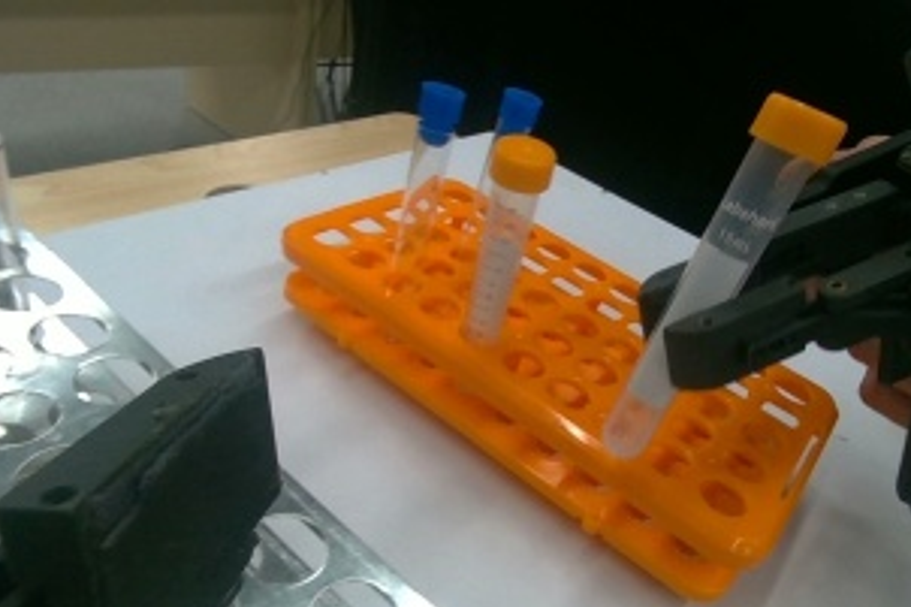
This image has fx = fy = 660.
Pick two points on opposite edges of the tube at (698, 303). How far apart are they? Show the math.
Real size ≈ 12.3 cm
Edge pixels: (613, 454), (810, 107)
Size in pixels = √((810 - 613)² + (454 - 107)²) = 399 px
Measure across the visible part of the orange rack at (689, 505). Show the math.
Real size ≈ 24.2 cm
Edge pixels: (301, 221), (790, 515)
Size in pixels = √((790 - 301)² + (515 - 221)²) = 571 px
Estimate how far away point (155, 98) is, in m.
2.002
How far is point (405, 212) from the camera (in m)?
0.268
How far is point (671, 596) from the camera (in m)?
0.251
